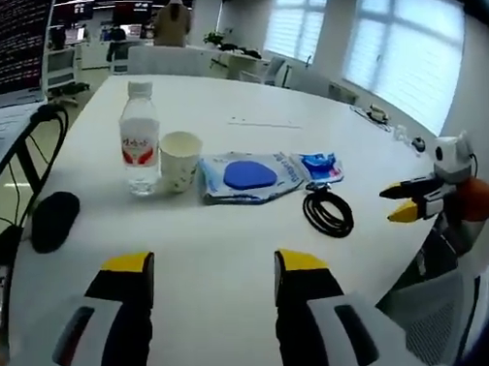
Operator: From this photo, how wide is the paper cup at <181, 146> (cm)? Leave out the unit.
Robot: 5.2
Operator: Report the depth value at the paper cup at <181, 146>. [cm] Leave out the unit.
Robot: 30.9
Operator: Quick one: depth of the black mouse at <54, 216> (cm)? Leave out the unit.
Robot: 20.9
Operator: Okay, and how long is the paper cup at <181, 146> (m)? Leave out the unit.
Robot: 0.095
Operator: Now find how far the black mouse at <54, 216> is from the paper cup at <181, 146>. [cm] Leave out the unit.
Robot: 21.8
